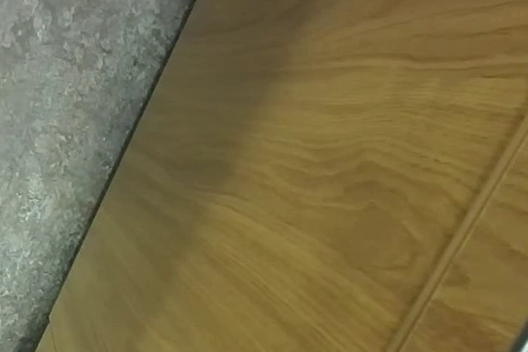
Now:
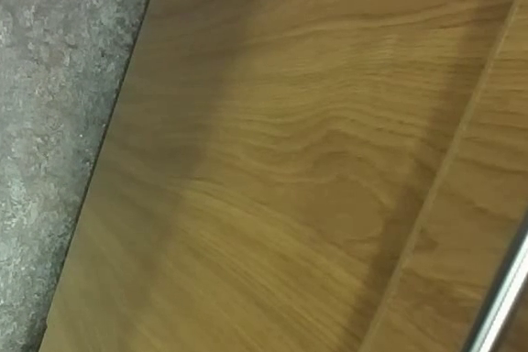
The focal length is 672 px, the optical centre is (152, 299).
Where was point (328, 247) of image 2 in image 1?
[355, 272]
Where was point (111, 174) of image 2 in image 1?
[133, 180]
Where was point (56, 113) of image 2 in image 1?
[82, 114]
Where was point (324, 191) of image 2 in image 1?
[355, 218]
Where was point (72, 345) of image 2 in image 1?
[76, 342]
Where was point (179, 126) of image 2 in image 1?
[209, 141]
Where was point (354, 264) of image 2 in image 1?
[378, 290]
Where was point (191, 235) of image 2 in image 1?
[213, 246]
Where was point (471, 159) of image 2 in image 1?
[507, 204]
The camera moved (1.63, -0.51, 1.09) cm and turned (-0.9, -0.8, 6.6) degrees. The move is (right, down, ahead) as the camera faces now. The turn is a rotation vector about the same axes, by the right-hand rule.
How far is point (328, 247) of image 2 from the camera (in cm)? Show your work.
Match in image 1: (355, 272)
Lens distortion: small
Corrected for the turn = (355, 272) rotated by (0.9, 0.8, -6.6) degrees = (360, 237)
Shift in x = 360 - 328 = 32 px
Pixels from centre = 360 - 152 = 208 px
Depth = (focal length × move right - pixels from centre × move ahead) / shift = (672 × 1.63 - 208 × 1.09) / 32 = (1095.36 - 226.72) / 32 = 868.64 / 32 = 27.1 cm
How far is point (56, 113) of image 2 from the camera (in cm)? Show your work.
Match in image 1: (82, 114)
Lens distortion: small
Corrected for the turn = (82, 114) rotated by (0.9, 0.8, -6.6) degrees = (70, 112)
Shift in x = 70 - 56 = 14 px
Pixels from centre = 70 - 152 = -82 px
Depth = (focal length × move right - pixels from centre × move ahead) / shift = (672 × 1.63 - (-82) × 1.09) / 14 = (1095.36 - (-89.38)) / 14 = 1184.74 / 14 = 84.6 cm
